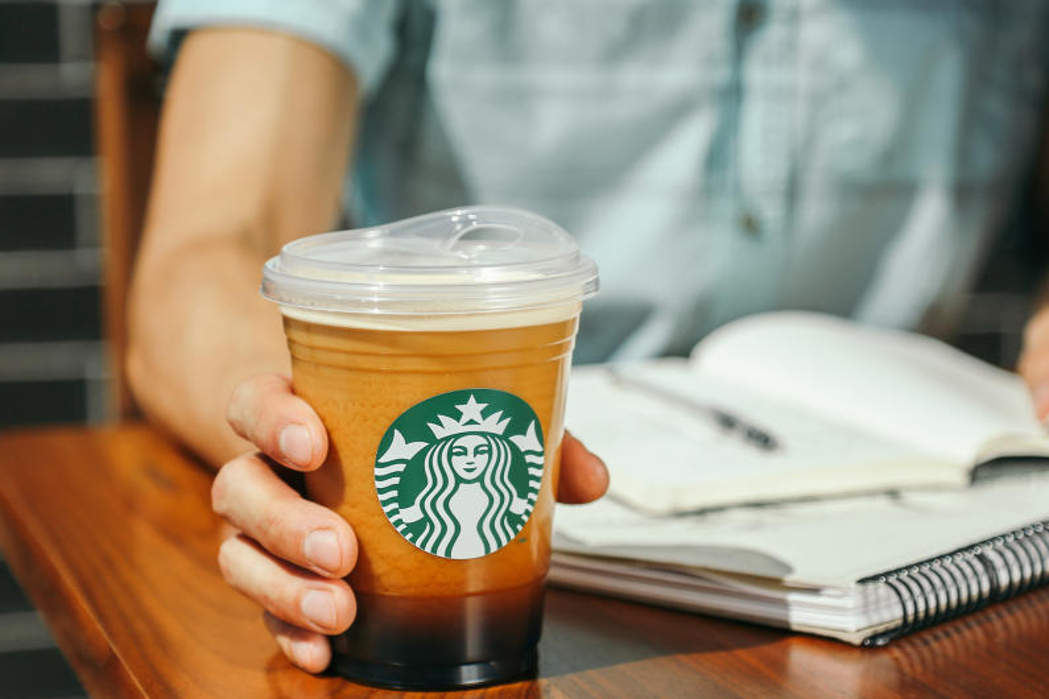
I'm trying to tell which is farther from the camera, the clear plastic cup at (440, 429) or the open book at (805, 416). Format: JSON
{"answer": "open book"}
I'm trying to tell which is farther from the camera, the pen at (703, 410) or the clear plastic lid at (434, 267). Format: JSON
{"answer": "pen"}
